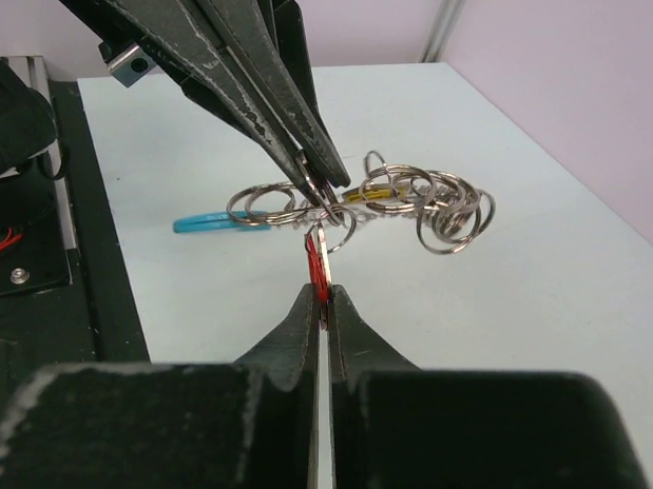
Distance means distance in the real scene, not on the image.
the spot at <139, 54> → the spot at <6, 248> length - 12.8 in
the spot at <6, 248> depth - 14.8 in
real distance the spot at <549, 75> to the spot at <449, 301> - 19.5 in
